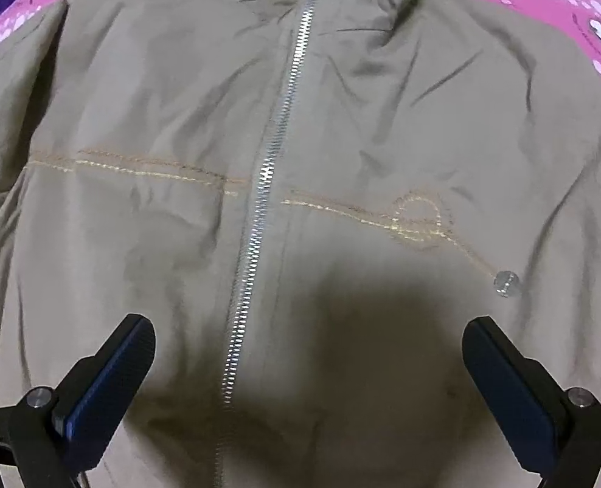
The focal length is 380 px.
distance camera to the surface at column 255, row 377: 16.9 centimetres
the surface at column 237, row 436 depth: 15.7 centimetres
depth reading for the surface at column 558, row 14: 22.4 centimetres
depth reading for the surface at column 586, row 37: 21.7 centimetres
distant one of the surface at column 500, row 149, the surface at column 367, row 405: the surface at column 500, row 149
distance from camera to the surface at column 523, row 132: 18.4 centimetres
